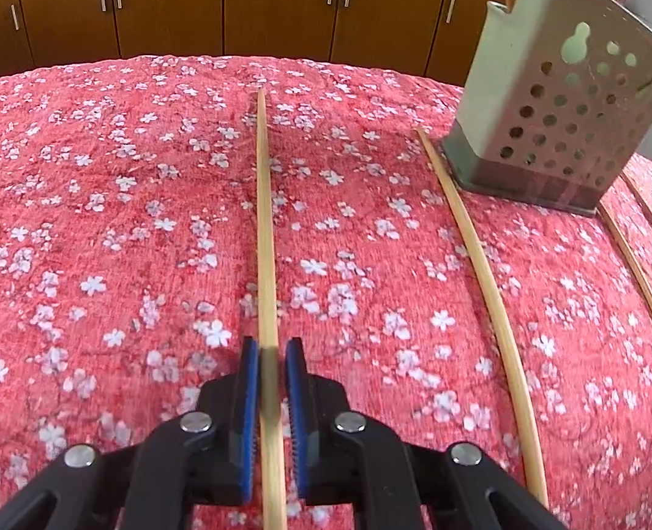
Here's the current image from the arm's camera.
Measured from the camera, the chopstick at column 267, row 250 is 15.2 centimeters away.
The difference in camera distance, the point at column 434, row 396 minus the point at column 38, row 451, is 4.3 centimeters.
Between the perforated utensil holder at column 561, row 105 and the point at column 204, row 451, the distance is 22.2 centimeters.
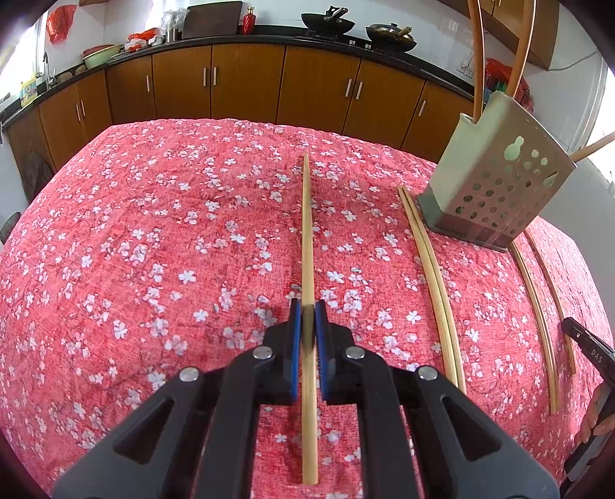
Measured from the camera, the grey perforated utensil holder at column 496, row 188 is 15.0 centimeters away.
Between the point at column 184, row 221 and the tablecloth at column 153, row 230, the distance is 2.5 centimeters.
